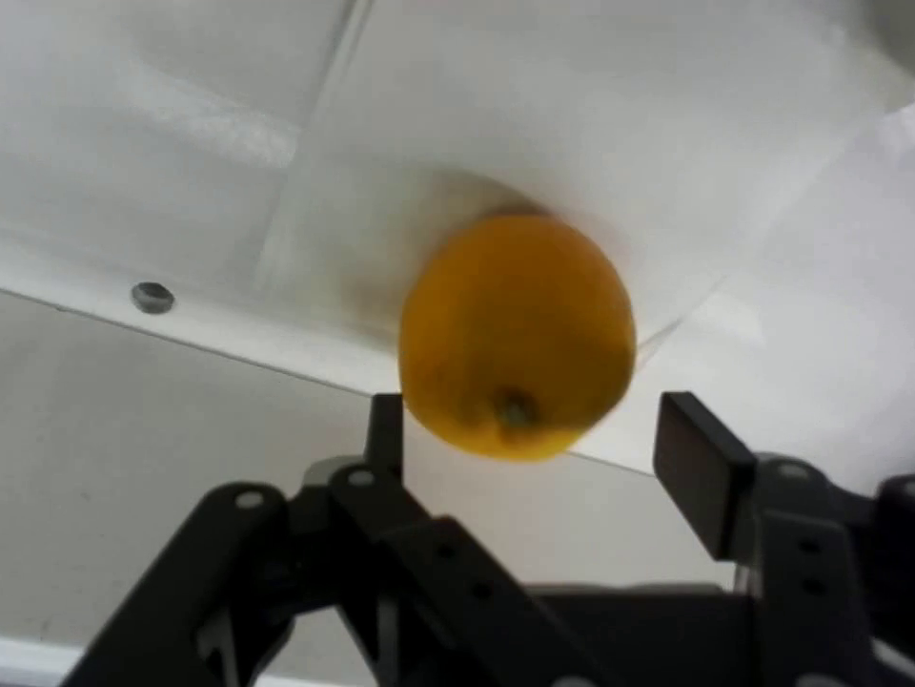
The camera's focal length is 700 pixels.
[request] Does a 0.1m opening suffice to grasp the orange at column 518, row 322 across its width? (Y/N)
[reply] Y.
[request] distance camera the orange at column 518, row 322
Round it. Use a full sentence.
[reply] The range from the camera to the orange at column 518, row 322 is 17cm.
